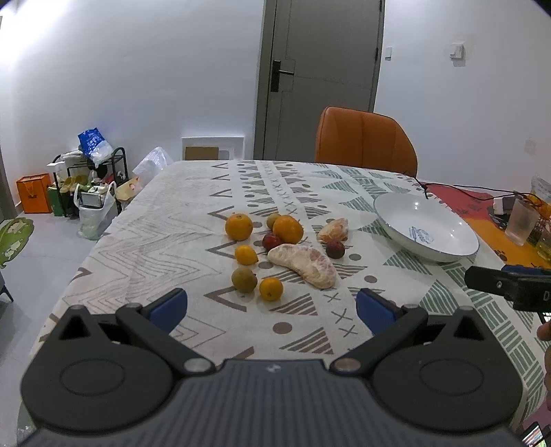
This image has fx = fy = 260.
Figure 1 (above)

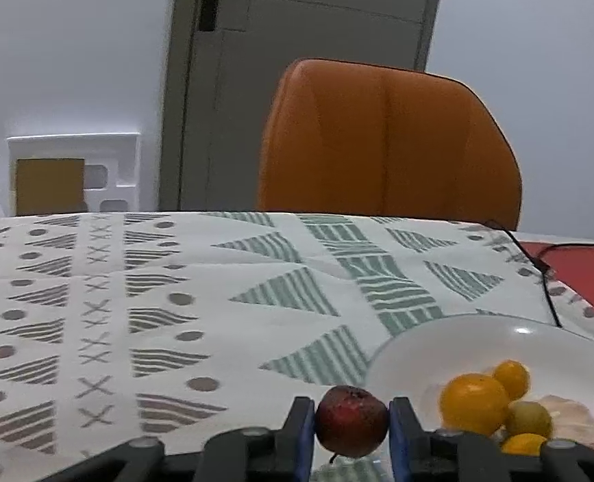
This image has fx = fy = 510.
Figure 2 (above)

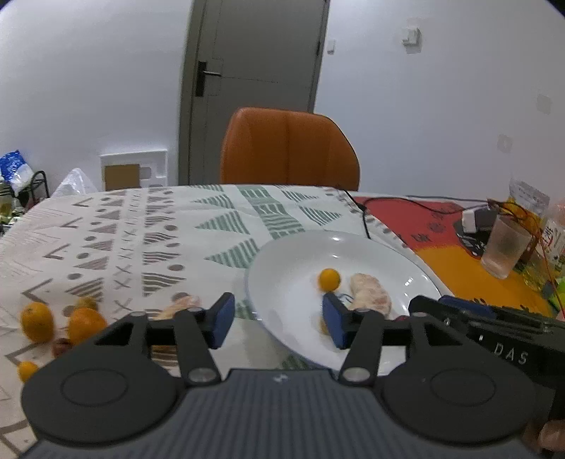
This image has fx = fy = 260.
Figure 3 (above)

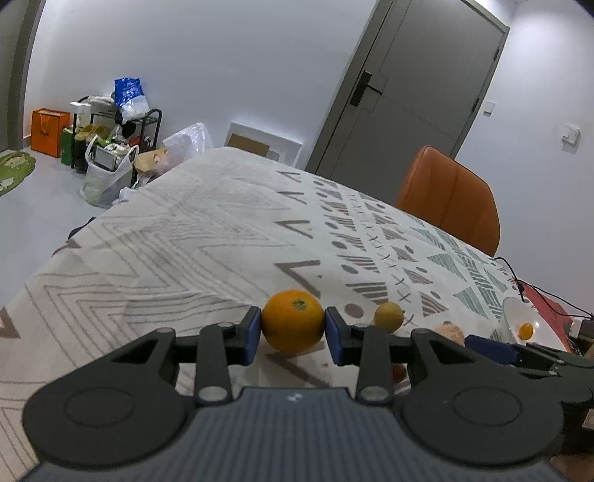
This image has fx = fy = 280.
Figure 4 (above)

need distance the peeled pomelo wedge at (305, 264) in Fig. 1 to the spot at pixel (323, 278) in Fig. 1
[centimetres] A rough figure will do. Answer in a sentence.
The real-world distance between the peeled pomelo wedge at (305, 264) in Fig. 1 and the spot at pixel (323, 278) in Fig. 1 is approximately 3 cm.
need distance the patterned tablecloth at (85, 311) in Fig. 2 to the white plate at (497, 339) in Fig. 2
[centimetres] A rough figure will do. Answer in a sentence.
The direct distance between the patterned tablecloth at (85, 311) in Fig. 2 and the white plate at (497, 339) in Fig. 2 works out to 28 cm.
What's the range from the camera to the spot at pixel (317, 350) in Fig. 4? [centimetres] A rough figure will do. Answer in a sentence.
The spot at pixel (317, 350) in Fig. 4 is at a depth of 18 cm.
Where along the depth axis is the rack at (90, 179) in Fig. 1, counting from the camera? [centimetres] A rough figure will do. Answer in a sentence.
From where the picture was taken, the rack at (90, 179) in Fig. 1 is about 155 cm away.
